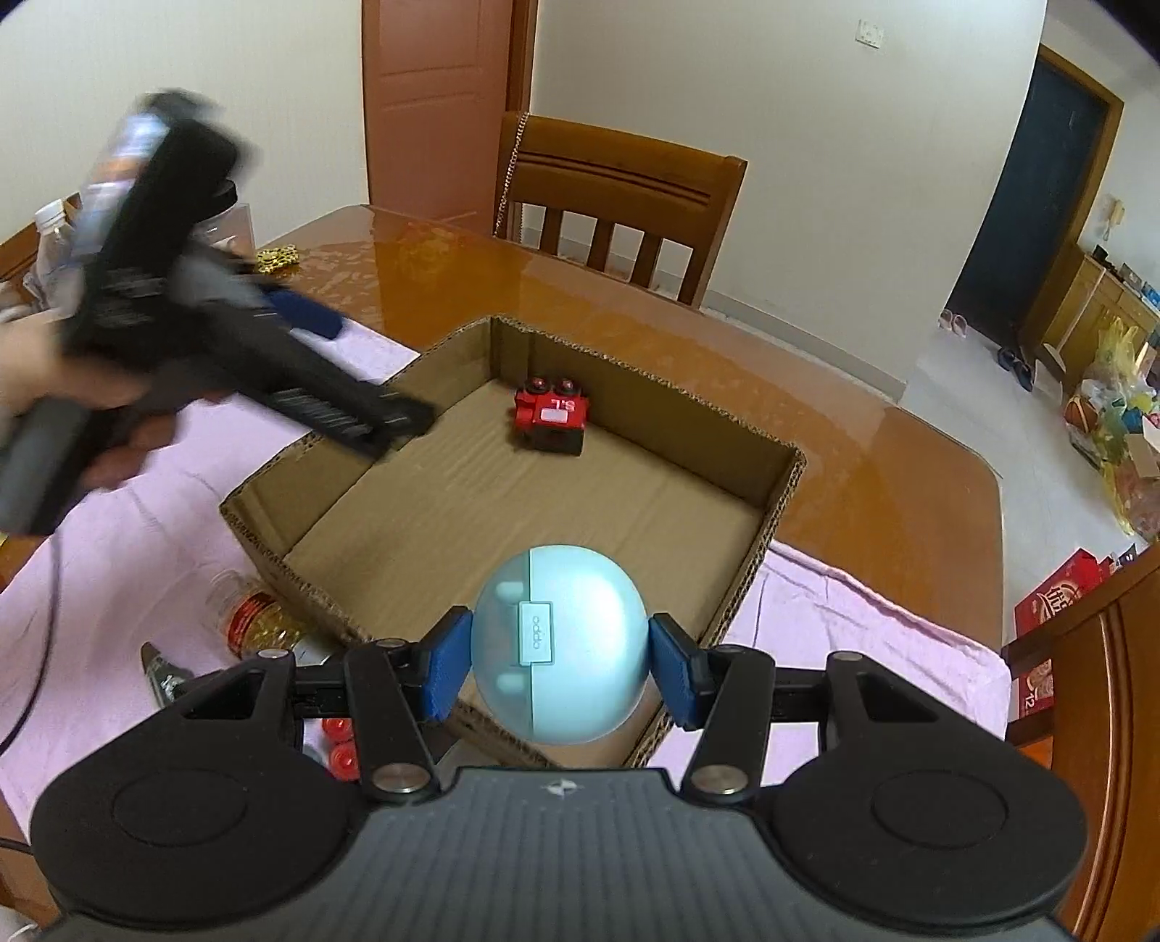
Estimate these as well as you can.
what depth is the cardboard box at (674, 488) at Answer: It's 37.1 centimetres away.
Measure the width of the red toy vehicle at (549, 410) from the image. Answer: 5.1 centimetres or so.
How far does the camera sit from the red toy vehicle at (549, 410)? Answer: 36.5 centimetres or so.
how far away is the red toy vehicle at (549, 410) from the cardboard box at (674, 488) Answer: Somewhere around 10.2 centimetres.
